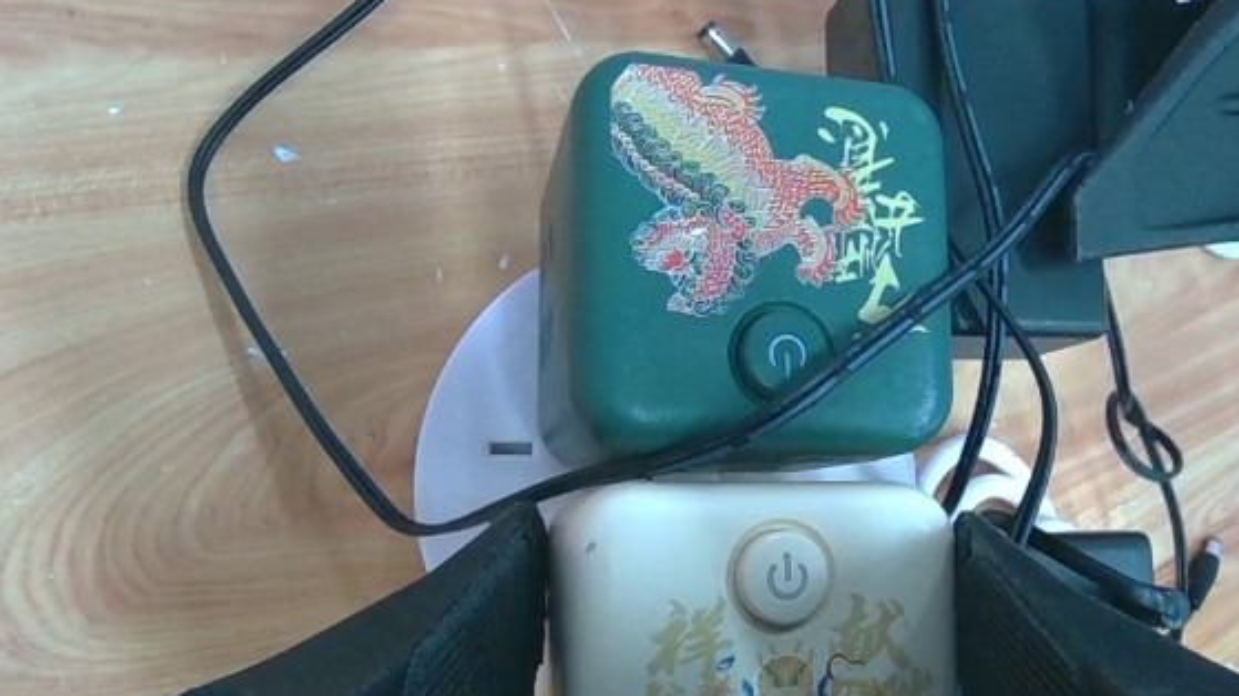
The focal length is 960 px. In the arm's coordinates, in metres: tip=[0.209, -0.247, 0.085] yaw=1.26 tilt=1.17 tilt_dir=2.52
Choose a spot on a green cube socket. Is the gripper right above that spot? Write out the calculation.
Green cube socket: at (748, 180)
Where the gripper would land: (757, 529)
Gap right in the image ≈ -0.018 m
Gap up in the image ≈ 0.044 m
Image right, in the arm's axes = (cos(yaw), sin(yaw)) = (cos(1.26), sin(1.26)) = (0.306, 0.952)
Image up, in the arm's axes = (-sin(yaw), cos(yaw)) = (-0.952, 0.306)
Move = gap right * image right + gap up * image up = -0.018 * (0.306, 0.952) + 0.044 * (-0.952, 0.306) = (-0.047, -0.004) m
Goal = tip + move = (0.209, -0.247) + (-0.047, -0.004) = (0.162, -0.251) m
Distance to move = sqrt((-0.047)^2 + (-0.004)^2) = 0.047 m
Lined up (within 0.02 m)? 0.047 >= 0.02, so no
